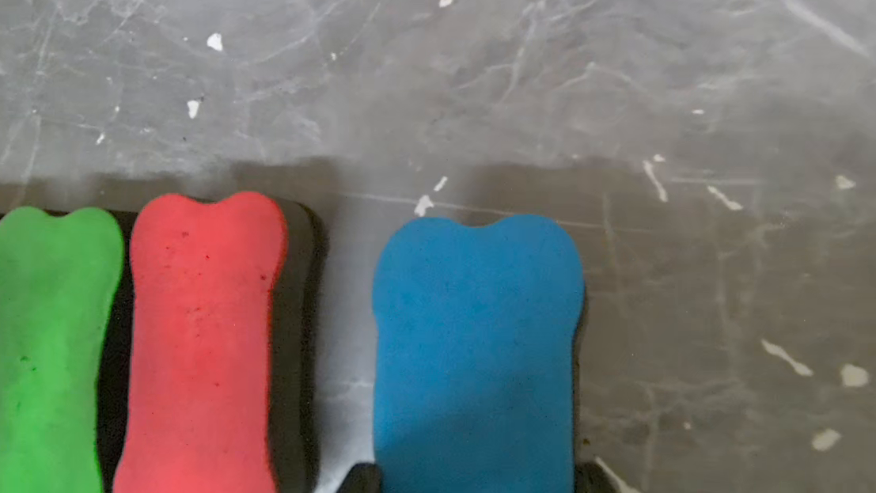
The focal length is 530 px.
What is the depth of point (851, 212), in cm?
11.5
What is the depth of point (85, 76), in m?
0.154
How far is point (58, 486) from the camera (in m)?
0.118
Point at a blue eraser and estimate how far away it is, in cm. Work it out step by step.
Position in the image: (476, 336)
Opposite edges: (373, 438), (573, 437)
Apparent size = sqrt((573 - 373)**2 + (438 - 437)**2) = 200 px
Real size ~ 3.4 cm
Depth = focal length * real size / apparent size = 530 * 3.4 / 200 = 9.0 cm
